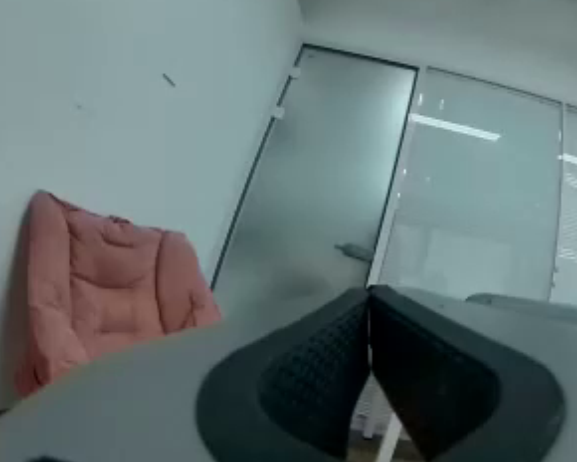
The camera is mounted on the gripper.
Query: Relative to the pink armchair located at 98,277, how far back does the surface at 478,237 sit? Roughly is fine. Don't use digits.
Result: Sixty-four centimetres
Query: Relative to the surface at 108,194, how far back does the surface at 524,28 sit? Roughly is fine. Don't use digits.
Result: Forty-two centimetres
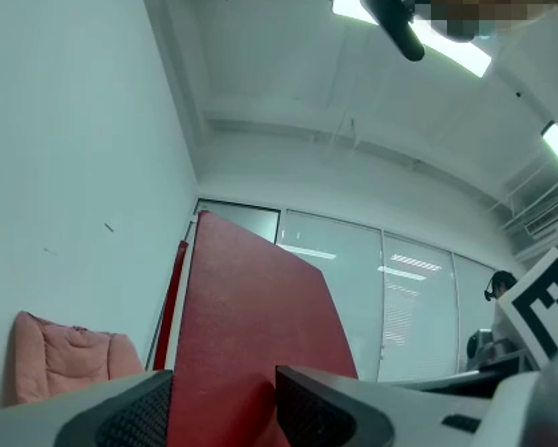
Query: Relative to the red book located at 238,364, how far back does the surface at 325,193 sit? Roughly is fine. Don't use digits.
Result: Two hundred twenty-five centimetres
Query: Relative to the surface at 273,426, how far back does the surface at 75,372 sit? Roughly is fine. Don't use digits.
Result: Thirty-two centimetres
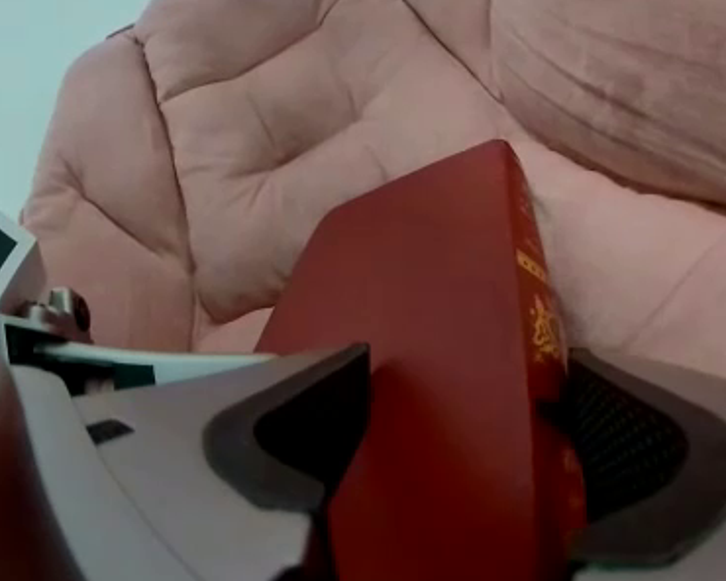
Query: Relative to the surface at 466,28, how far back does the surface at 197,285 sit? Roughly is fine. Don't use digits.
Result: Eleven centimetres
